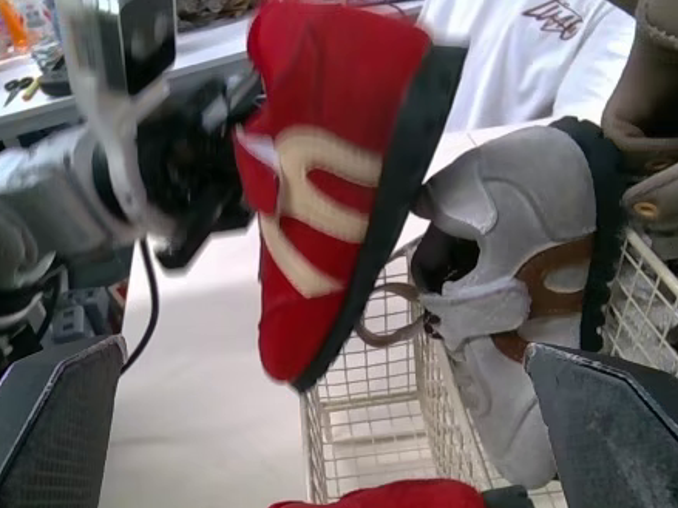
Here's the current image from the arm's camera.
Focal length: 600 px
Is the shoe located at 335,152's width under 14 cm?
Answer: yes
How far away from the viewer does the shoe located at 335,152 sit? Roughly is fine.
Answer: Its depth is about 19 cm.
